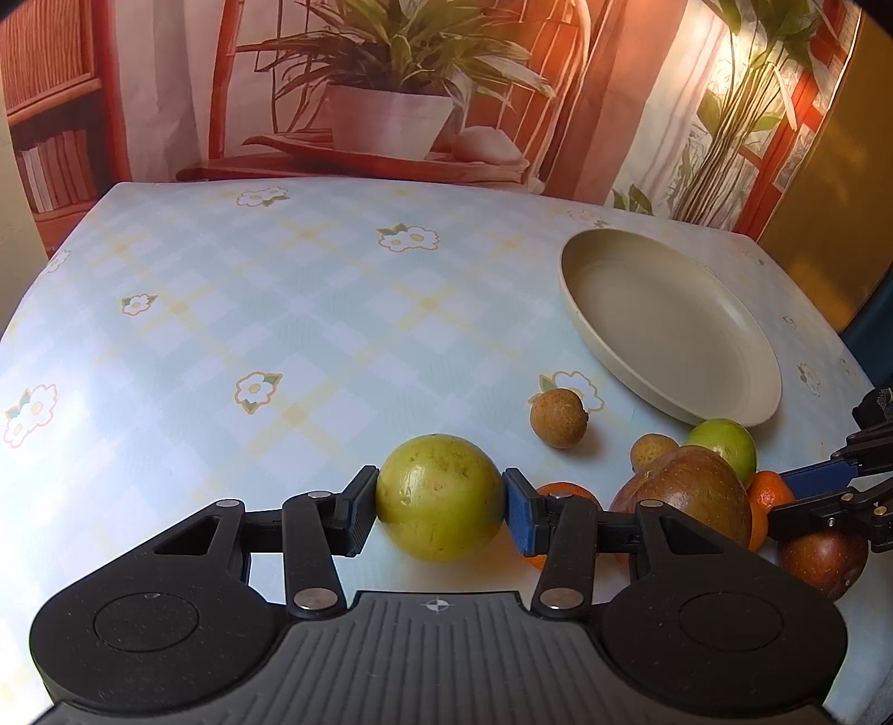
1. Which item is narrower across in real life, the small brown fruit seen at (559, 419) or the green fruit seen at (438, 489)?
The small brown fruit
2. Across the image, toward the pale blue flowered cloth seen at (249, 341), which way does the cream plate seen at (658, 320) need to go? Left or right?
Left
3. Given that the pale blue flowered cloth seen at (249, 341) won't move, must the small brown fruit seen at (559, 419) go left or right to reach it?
Left
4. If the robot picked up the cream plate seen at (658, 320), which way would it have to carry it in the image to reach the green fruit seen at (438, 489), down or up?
Down
